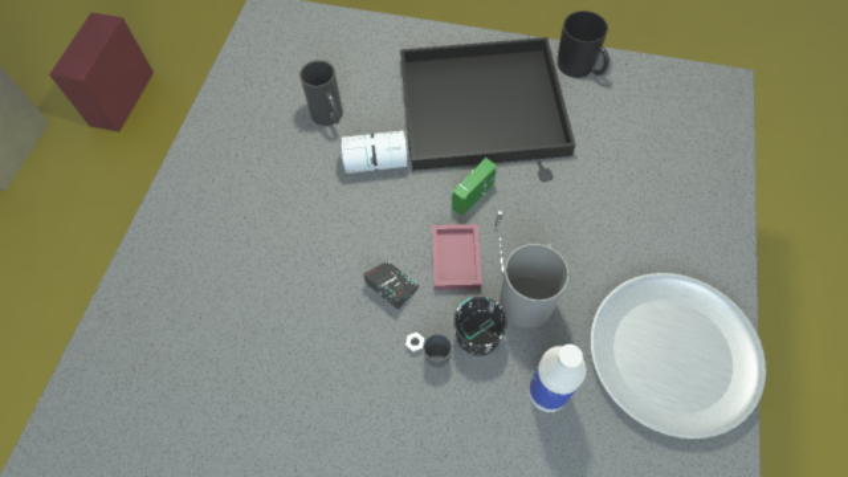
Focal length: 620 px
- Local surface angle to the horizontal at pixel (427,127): 0 degrees
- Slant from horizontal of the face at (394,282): 33 degrees
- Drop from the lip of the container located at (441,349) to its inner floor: 3.9 cm
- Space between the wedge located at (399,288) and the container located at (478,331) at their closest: 9.0 cm
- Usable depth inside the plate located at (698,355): 1.9 cm
